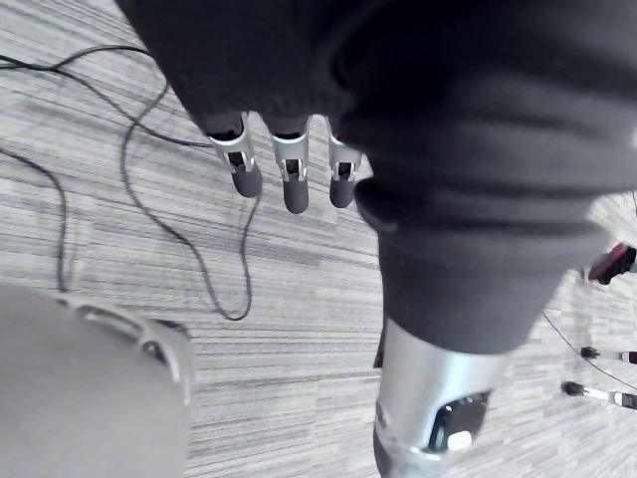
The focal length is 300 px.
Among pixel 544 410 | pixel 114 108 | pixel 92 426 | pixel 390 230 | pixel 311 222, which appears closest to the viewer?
pixel 390 230

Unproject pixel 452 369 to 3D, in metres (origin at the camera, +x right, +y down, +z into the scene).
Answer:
(0.033, 0.032, 0.082)

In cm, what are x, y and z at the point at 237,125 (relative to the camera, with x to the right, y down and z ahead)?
(-3.6, -4.8, 11.9)

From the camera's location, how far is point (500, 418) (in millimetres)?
1117

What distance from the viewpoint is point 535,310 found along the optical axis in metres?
0.078

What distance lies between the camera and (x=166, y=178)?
53.1 cm

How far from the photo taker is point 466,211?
6.2 centimetres

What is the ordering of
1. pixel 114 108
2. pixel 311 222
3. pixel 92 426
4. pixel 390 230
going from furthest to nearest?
pixel 311 222, pixel 114 108, pixel 92 426, pixel 390 230

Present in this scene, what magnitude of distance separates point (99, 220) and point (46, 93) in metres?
0.196

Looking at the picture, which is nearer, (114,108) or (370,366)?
(114,108)

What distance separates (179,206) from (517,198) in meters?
0.572

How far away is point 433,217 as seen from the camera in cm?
6.5

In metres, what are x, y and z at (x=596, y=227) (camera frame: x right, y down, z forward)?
(0.059, -0.005, 0.068)

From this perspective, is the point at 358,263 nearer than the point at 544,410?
Yes

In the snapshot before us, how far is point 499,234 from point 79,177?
58.6 centimetres

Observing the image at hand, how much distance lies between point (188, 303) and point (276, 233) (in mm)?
217

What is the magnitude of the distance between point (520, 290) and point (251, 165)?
153 mm

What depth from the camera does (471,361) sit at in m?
0.080

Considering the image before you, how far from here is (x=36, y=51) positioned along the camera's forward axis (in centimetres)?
43.6

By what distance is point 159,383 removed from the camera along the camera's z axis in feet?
0.536

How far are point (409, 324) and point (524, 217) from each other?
3.8 centimetres

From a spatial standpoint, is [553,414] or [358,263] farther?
[553,414]

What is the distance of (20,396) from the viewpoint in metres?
0.114
